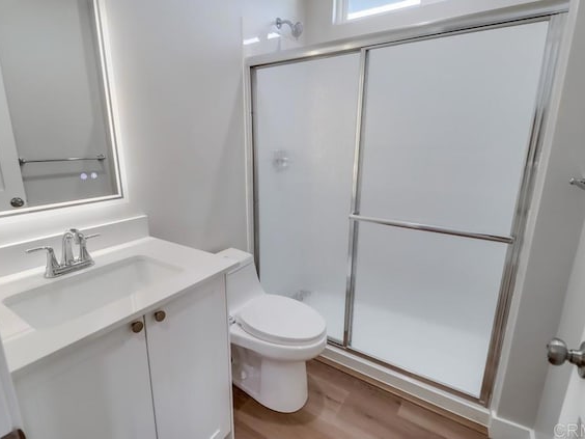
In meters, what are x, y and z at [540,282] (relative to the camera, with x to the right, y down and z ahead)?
(0.96, 0.24, 1.26)

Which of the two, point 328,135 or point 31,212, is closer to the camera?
point 31,212

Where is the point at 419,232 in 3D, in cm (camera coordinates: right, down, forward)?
(89, 10, 228)

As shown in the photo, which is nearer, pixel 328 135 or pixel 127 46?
pixel 127 46

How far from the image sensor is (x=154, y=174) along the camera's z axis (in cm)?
146

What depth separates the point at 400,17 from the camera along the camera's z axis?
2130 mm

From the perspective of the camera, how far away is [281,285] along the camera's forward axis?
8.20 feet

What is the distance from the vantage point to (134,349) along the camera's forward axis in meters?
0.87

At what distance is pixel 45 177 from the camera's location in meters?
1.15

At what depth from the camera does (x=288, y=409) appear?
5.26ft

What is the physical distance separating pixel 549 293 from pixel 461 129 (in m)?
1.20

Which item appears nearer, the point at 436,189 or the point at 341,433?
the point at 341,433

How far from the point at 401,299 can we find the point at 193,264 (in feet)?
5.90

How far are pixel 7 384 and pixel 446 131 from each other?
91.9 inches

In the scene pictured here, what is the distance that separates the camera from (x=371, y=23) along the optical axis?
7.27ft

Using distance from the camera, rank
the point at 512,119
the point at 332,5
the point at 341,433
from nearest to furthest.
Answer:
1. the point at 341,433
2. the point at 512,119
3. the point at 332,5

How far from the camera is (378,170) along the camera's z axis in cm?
239

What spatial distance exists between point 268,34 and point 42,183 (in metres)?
1.55

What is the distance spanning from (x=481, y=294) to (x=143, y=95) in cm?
231

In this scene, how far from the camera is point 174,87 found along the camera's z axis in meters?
1.50

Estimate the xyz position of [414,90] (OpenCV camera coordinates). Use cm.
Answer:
(82, -86, 217)

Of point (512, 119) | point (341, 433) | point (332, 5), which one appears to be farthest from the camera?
point (332, 5)

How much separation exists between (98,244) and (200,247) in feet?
1.86
